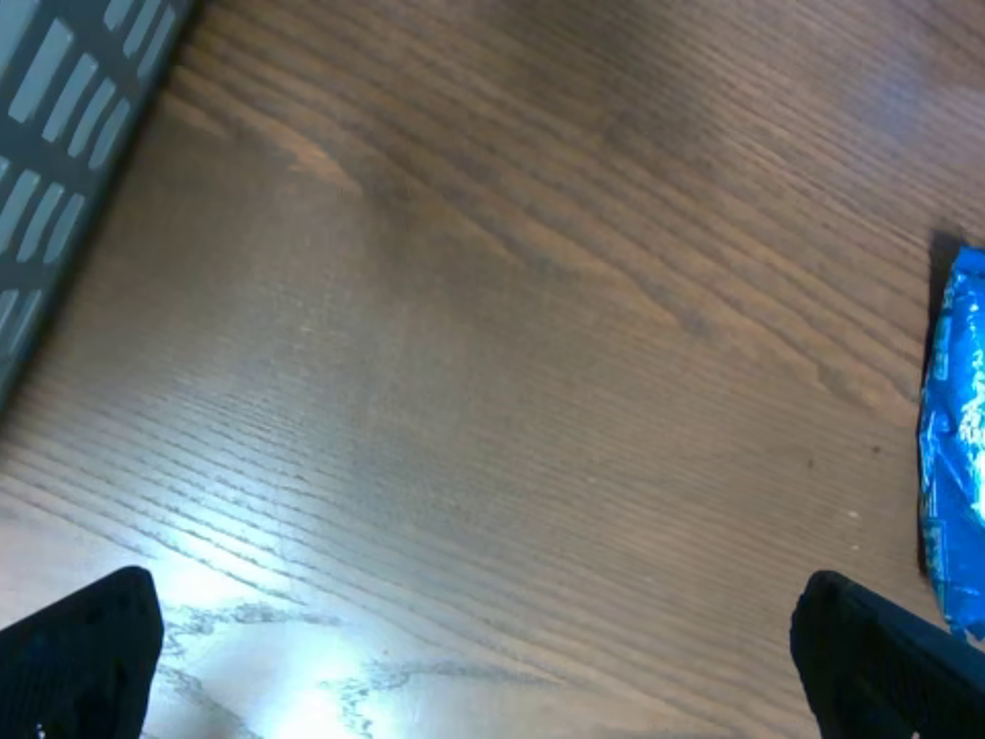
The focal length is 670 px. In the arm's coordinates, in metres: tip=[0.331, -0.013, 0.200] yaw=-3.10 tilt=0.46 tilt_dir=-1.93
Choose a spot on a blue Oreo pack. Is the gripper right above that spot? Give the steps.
Blue Oreo pack: at (981, 428)
Spot straight below the gripper: (380, 432)
Offset right in the picture ≈ 0.296 m
Offset up in the picture ≈ 0.000 m
Picture right, in the arm's axes = (cos(yaw), sin(yaw)) = (cos(-3.10), sin(-3.10)) = (-0.999, -0.042)
Picture up, in the arm's axes = (-sin(yaw), cos(yaw)) = (0.042, -0.999)
Move = offset right × picture right + offset up × picture up = 0.296 × (-0.999, -0.042) + 0.000 × (0.042, -0.999) = (-0.296, -0.012) m
New position = tip + move = (0.331, -0.013) + (-0.296, -0.012) = (0.035, -0.025) m
Distance to move = √((-0.296)² + (-0.012)²) = 0.296 m
Lined up (within 0.02 m)? 0.296 ≥ 0.02, so no
